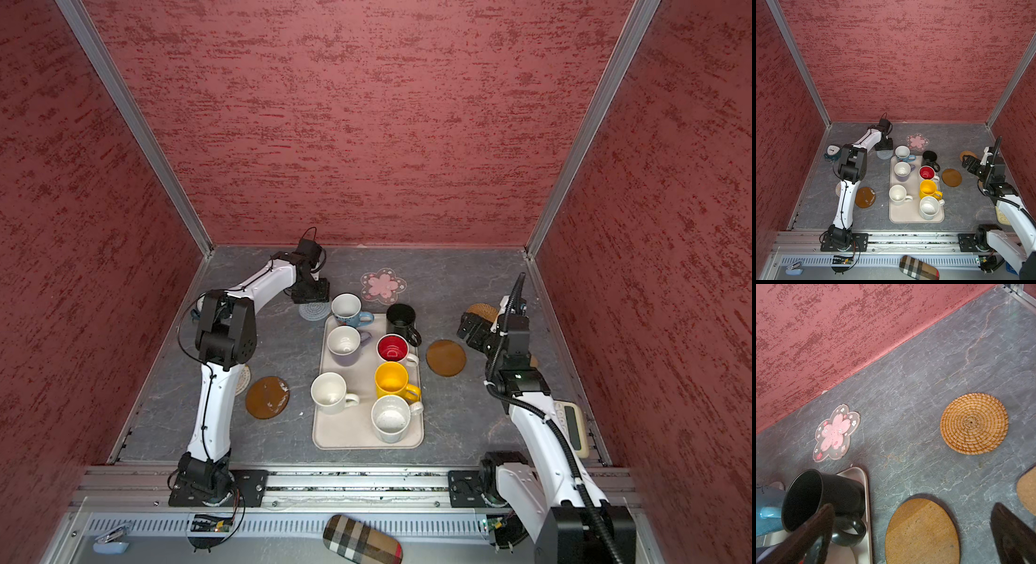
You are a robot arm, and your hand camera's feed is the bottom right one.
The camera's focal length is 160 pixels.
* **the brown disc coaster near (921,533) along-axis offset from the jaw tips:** 0.07 m
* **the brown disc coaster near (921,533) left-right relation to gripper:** Right
